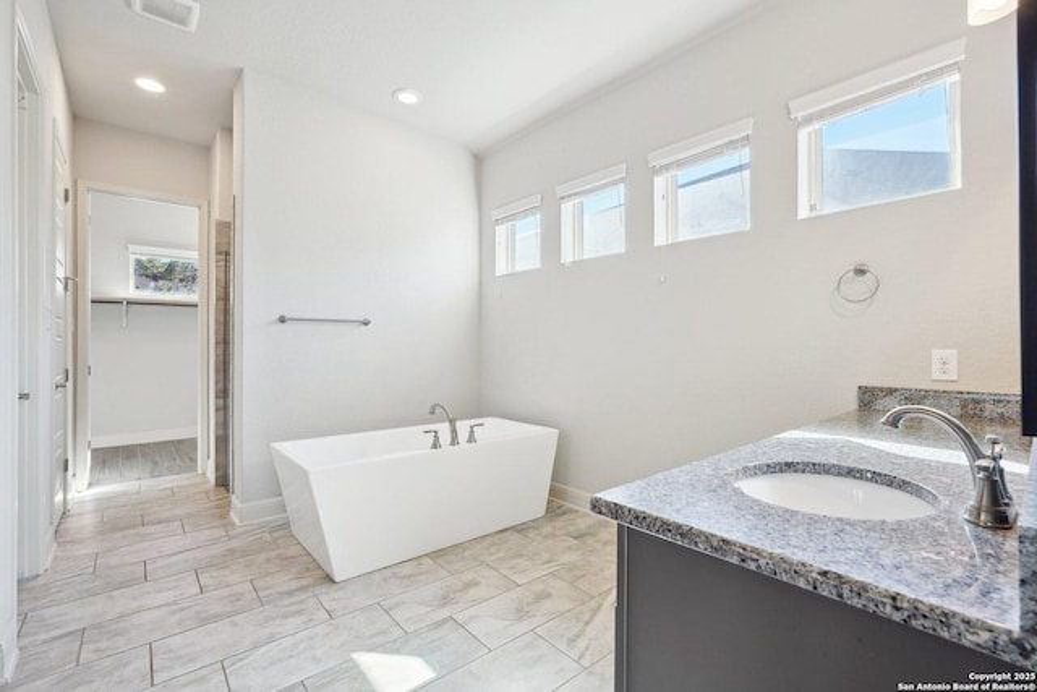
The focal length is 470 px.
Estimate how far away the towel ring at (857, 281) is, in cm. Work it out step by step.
Edge pixels: (835, 283), (881, 283)
True size ~ 19.4 cm
Size in pixels = 881 - 835 = 46 px
Depth = focal length * true size / size in pixels = 470 * 19.4 / 46 = 198.2 cm
